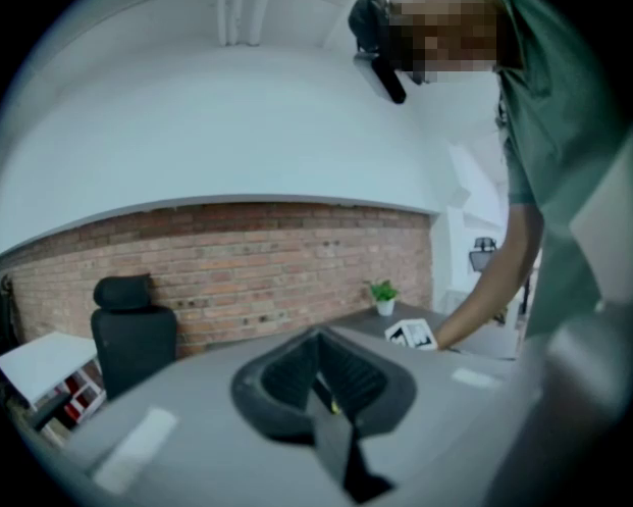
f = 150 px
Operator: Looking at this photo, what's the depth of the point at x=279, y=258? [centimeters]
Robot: approximately 74.5cm
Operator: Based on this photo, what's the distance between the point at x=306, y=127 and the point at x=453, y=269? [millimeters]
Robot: approximately 1527mm
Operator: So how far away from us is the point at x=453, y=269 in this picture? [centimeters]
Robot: approximately 106.7cm
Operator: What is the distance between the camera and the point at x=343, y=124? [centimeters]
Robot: approximately 74.1cm
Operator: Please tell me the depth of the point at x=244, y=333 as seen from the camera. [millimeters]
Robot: approximately 666mm
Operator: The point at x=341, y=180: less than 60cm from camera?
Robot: no
